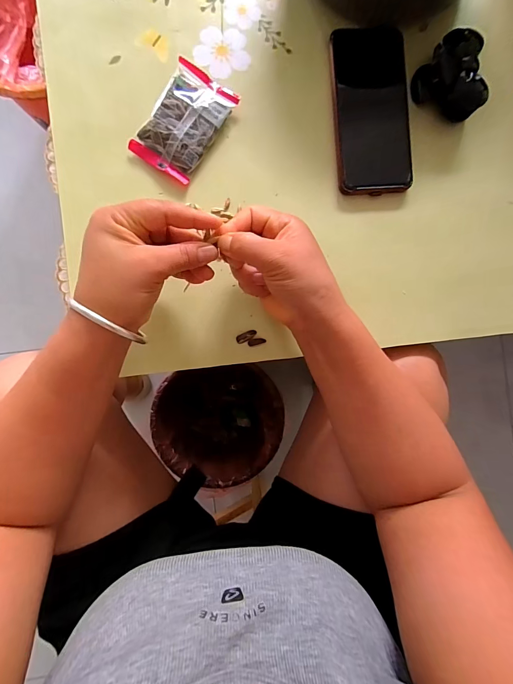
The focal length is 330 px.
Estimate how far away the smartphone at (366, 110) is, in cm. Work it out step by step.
Edges: (366, 28), (377, 195)
Real size across the line of sight ≈ 17.5 cm
Size in pixels = √((377 - 366)² + (195 - 28)²) = 167 px
Depth = focal length · real size / size in pixels = 330 · 17.5 / 167 = 34.6 cm
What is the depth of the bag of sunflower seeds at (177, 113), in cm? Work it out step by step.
Edges: (208, 75), (151, 167)
Real size across the line of sight ≈ 10.8 cm
Size in pixels = √((208 - 151)² + (167 - 75)²) = 108 px
Depth = focal length · real size / size in pixels = 330 · 10.8 / 108 = 33.0 cm
